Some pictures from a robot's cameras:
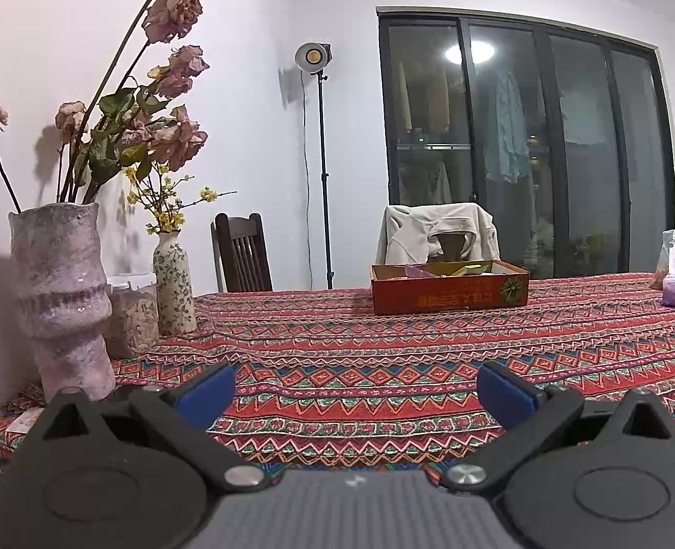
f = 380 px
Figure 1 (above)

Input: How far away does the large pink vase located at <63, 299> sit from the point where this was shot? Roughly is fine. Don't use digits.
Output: thirty-four centimetres
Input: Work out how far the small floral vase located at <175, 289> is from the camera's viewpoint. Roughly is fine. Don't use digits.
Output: sixty-six centimetres
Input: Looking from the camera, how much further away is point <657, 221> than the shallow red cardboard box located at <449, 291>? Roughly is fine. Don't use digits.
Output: one hundred forty-three centimetres
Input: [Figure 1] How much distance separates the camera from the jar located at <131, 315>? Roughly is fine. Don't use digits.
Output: fifty-four centimetres
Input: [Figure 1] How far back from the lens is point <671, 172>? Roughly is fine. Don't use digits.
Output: two hundred four centimetres
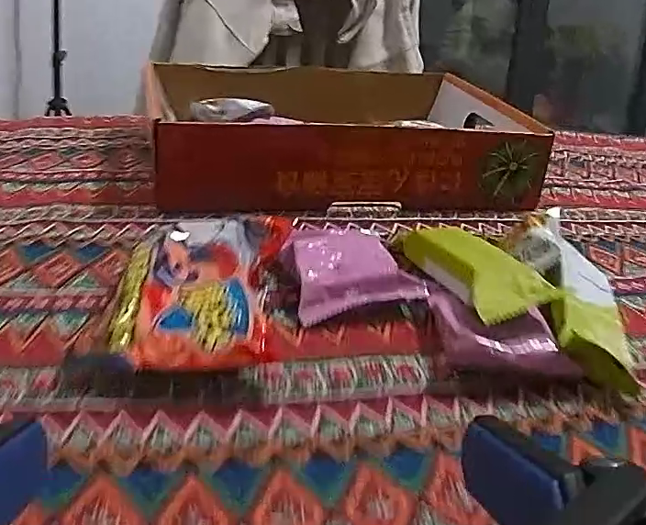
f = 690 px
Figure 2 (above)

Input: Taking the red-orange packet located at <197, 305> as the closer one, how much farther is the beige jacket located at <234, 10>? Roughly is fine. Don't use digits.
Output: ninety-five centimetres
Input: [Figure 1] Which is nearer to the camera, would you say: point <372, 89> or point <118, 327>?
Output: point <118, 327>
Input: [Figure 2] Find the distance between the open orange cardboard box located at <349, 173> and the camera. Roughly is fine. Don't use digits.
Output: fifty-two centimetres
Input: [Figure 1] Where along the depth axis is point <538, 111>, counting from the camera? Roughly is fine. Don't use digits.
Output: two hundred sixteen centimetres
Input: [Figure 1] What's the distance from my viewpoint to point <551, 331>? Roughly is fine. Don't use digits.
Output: fifty-five centimetres
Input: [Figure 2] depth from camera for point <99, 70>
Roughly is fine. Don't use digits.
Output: one hundred eighty-two centimetres
